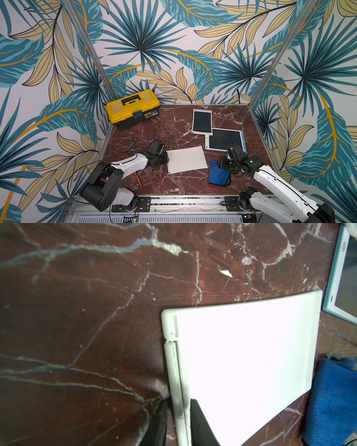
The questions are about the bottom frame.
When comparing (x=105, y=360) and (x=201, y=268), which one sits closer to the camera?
(x=105, y=360)

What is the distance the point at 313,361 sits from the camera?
0.707ft

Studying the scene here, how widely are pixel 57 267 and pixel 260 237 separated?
0.159m

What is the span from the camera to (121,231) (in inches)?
2.78

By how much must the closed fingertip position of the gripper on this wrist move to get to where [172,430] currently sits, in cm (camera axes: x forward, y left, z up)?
(0.9, 0.5, -2.5)

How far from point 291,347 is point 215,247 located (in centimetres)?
16.7

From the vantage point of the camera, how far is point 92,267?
67 millimetres

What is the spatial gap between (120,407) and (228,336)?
0.327 ft

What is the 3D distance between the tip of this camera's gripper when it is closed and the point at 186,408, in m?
0.012

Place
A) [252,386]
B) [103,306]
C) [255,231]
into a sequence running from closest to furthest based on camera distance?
[103,306] < [255,231] < [252,386]

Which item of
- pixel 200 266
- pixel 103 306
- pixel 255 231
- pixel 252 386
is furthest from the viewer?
pixel 252 386

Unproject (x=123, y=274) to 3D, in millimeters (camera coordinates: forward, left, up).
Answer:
(74, 32, 33)

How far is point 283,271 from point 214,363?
0.432ft

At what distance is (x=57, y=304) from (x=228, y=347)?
0.122 m

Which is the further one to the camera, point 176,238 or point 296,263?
point 296,263

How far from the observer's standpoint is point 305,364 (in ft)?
0.664

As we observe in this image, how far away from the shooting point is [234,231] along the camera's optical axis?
0.105 meters

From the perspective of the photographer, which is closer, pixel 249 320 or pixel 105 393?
pixel 105 393

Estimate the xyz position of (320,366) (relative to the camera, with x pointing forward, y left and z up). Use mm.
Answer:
(222, -252, -54)

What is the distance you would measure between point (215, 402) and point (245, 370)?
46 mm

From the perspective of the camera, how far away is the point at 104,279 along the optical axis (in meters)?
0.070

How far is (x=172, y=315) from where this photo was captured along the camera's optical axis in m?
0.087

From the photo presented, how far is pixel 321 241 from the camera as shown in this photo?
173 mm

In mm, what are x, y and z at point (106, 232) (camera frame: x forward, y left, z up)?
(68, 39, 52)

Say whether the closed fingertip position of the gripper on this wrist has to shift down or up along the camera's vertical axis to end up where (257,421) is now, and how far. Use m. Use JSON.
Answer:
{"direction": "down", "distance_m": 0.054}

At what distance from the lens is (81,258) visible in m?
0.065

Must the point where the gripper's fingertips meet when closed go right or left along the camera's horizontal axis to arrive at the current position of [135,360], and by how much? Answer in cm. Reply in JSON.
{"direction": "left", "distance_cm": 2.9}
